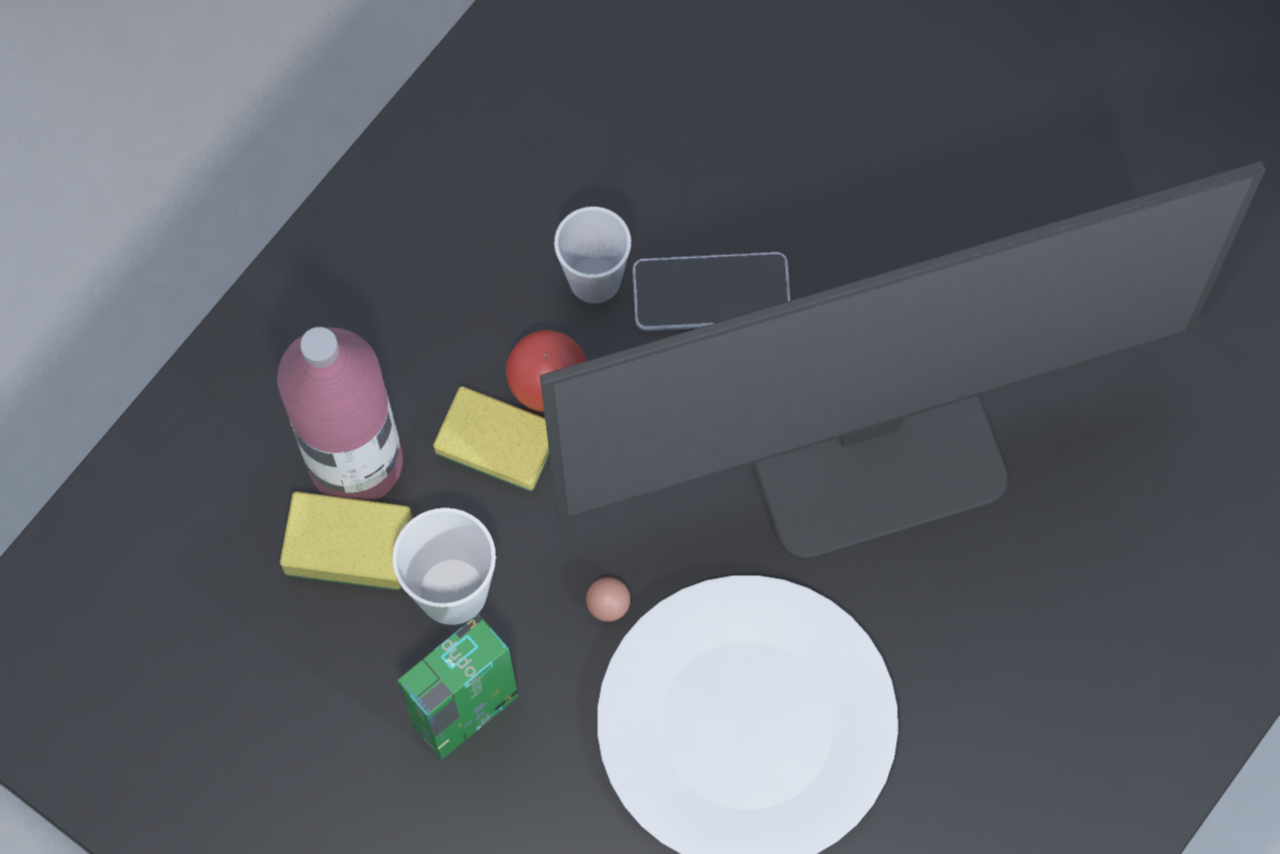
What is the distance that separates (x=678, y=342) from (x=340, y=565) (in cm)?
51.3

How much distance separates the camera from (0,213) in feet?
12.307

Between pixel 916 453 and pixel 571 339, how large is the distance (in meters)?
0.334

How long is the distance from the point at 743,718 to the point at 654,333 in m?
0.378

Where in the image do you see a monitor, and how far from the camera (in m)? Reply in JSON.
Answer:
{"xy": [888, 371], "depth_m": 2.658}

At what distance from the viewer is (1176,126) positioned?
9.747 feet

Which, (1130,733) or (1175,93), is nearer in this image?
(1130,733)

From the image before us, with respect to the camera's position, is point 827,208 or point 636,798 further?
point 827,208

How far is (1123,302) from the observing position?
8.794ft

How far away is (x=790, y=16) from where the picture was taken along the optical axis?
3.012 m

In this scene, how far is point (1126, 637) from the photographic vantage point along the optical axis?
2811 mm

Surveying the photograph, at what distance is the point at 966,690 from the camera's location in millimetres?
2797

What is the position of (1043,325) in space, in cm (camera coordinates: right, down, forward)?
(34.7, -8.7, 267.2)

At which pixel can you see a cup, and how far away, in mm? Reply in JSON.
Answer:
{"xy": [593, 252], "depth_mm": 2923}

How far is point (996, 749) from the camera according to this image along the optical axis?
2.779 meters

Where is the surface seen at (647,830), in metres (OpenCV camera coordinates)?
(0.007, 0.355, 2.736)

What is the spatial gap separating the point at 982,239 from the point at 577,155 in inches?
15.48

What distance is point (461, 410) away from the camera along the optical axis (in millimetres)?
2861

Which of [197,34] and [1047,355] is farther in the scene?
[197,34]
